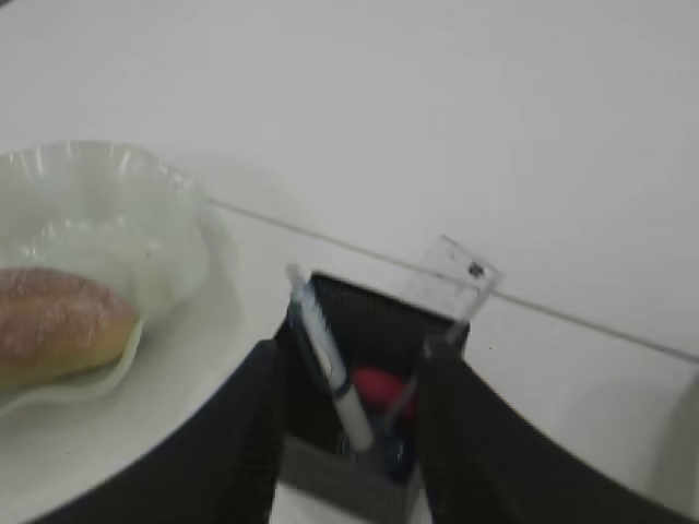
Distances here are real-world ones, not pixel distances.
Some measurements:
the point at 2,260 to the point at 477,112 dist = 0.382 meters
more remote of the point at 445,31 and the point at 477,112 = The point at 445,31
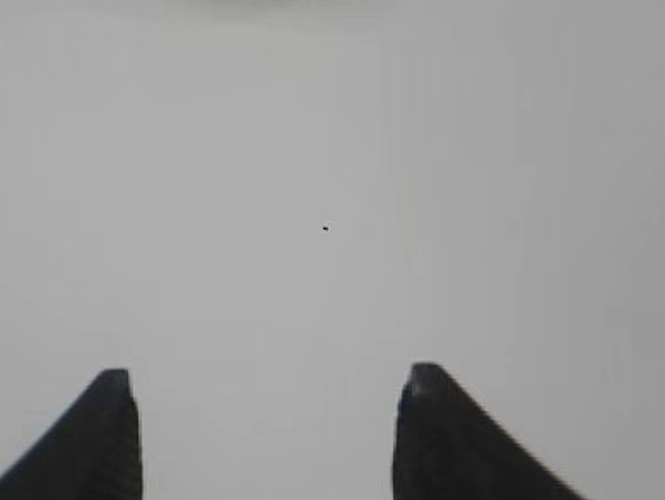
the point at 568,19 to the point at 258,456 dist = 0.330 meters
more remote of the point at 258,456 and the point at 88,64 = The point at 88,64
